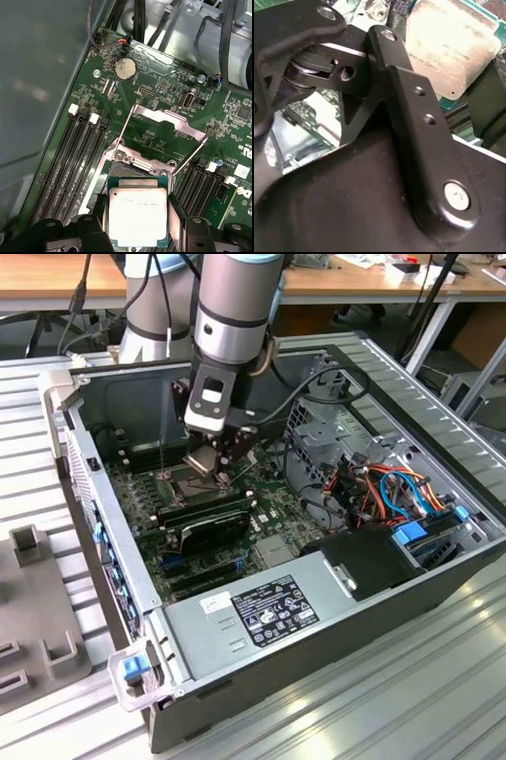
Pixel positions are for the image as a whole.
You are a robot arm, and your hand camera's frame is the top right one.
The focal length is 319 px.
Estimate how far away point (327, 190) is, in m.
0.061
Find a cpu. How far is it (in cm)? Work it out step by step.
Position in the image: (448, 44)
Edges: (407, 17), (485, 66)
Size in the image = √((485 − 407)² + (66 − 17)²) = 92 px
Actual size ≈ 4.4 cm
Depth = focal length × actual size / size in the image = 319 × 4.4 / 92 = 15.3 cm
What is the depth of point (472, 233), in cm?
7.0
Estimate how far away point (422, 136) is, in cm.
7.7
